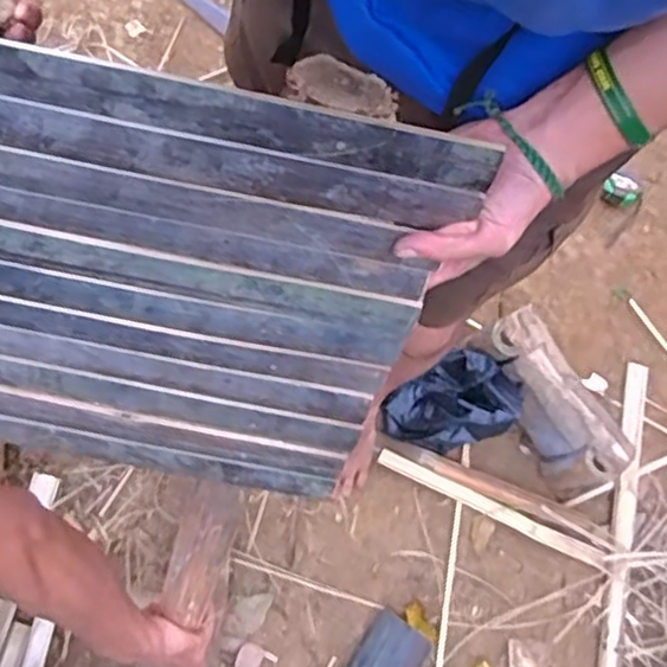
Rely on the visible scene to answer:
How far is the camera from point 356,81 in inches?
17.63

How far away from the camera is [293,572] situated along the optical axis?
123.8cm

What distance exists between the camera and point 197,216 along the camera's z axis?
46.5 centimetres

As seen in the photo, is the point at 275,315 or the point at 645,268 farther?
the point at 645,268

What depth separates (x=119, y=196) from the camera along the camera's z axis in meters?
0.45

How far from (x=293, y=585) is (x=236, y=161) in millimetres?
931

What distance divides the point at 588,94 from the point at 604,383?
3.352 feet

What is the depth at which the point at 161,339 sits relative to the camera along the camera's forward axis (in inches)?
21.07

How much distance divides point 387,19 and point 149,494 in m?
0.89

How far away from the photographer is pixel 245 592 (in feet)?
3.97

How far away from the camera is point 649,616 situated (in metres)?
1.32

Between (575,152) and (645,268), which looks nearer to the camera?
(575,152)

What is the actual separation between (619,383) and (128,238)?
1146 millimetres

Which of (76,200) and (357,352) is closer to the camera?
(76,200)

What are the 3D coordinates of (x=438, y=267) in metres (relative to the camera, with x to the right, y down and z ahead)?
(0.067, -0.044, 0.509)

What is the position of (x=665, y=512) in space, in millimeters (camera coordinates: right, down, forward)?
(540, 290, 1362)

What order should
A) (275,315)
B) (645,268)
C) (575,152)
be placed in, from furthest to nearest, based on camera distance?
(645,268), (275,315), (575,152)

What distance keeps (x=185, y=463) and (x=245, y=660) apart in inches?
26.34

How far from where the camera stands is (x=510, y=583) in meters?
1.30

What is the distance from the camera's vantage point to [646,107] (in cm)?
45.5

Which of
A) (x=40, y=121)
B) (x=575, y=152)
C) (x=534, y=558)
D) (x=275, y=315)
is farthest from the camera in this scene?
(x=534, y=558)

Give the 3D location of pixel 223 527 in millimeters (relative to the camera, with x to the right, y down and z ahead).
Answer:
(-103, 175, 711)

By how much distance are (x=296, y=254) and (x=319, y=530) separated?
85.9cm
